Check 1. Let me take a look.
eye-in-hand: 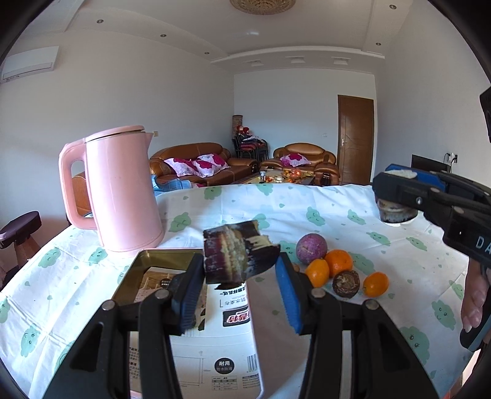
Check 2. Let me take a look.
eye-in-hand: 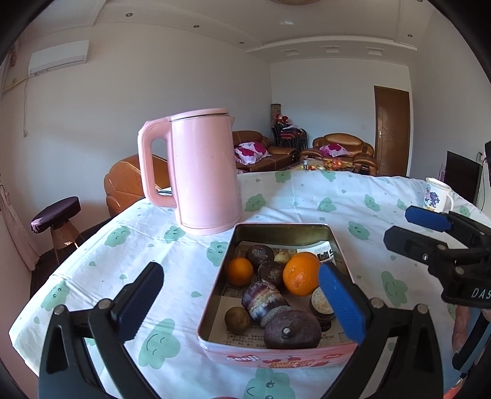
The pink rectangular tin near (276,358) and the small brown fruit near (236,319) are 6.4 centimetres apart.
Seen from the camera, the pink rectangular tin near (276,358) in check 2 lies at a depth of 11.3 centimetres.
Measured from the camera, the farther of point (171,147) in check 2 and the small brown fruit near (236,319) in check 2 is point (171,147) in check 2.
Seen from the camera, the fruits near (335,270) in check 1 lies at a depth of 23.1 centimetres.
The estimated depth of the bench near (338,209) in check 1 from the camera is 45.0 centimetres.
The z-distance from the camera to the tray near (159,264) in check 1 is 25.9 centimetres.
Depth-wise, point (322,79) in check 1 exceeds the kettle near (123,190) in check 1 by 296.0 centimetres.
